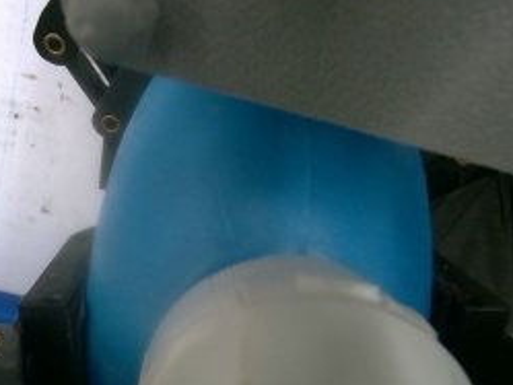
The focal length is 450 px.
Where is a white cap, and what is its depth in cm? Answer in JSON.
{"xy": [303, 381], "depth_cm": 5.0}
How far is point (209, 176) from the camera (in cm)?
6.9
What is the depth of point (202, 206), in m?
0.068
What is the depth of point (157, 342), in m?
0.061
